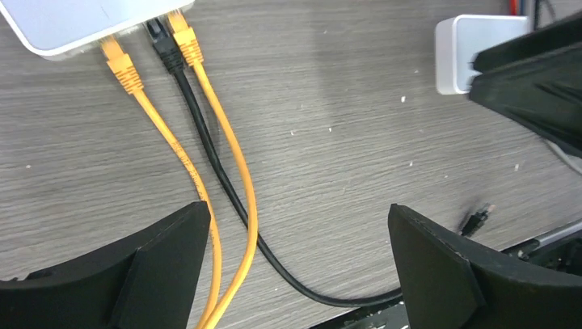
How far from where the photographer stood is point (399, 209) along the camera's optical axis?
136 millimetres

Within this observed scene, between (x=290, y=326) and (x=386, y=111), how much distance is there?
209 millimetres

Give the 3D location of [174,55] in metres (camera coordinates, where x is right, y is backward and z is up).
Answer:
(-0.075, -0.227, 0.070)

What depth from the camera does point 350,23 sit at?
11.29 inches

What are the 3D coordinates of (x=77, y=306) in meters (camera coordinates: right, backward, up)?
(-0.039, -0.065, -0.026)

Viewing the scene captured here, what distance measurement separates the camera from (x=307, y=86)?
28.0 centimetres

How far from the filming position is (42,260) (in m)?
0.225

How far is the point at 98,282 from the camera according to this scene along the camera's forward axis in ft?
0.237

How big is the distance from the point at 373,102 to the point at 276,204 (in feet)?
0.407

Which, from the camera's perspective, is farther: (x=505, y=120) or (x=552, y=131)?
(x=505, y=120)

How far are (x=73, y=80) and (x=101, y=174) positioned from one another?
0.060 metres

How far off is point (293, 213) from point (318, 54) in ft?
0.429

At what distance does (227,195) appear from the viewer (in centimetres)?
26.6

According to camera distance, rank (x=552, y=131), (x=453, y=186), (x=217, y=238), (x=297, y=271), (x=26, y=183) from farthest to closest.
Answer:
(x=453, y=186), (x=297, y=271), (x=217, y=238), (x=26, y=183), (x=552, y=131)

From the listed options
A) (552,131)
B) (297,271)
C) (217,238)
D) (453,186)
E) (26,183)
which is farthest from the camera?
(453,186)

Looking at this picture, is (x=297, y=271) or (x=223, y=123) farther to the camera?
(x=297, y=271)

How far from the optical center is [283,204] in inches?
11.21

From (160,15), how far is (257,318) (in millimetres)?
238

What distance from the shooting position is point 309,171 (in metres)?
0.290

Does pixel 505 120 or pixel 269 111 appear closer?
pixel 269 111

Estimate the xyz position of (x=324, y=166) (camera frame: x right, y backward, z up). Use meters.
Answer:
(0.029, -0.295, -0.002)

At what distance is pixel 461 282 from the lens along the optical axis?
0.266ft

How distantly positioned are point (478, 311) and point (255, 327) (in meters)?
0.250
